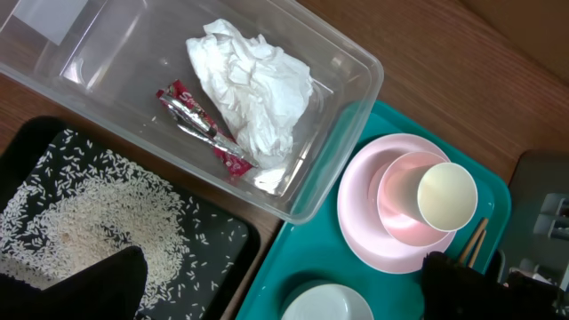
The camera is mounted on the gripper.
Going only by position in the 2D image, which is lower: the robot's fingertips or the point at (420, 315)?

the point at (420, 315)

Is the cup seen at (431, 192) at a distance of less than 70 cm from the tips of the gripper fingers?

yep

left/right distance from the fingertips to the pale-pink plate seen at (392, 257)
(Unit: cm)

right: 14.6 cm

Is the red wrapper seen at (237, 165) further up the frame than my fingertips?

yep

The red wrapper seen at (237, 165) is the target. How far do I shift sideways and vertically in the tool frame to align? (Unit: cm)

left: 5.7 cm; down: 8.4 cm

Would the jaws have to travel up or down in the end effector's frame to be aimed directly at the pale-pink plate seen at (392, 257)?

down

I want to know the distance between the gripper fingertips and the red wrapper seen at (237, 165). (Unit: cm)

about 25.6 cm

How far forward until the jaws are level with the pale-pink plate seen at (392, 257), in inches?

about 8.9 in

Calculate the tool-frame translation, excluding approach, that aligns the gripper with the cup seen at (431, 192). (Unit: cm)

right: 16.5 cm; down: 10.3 cm

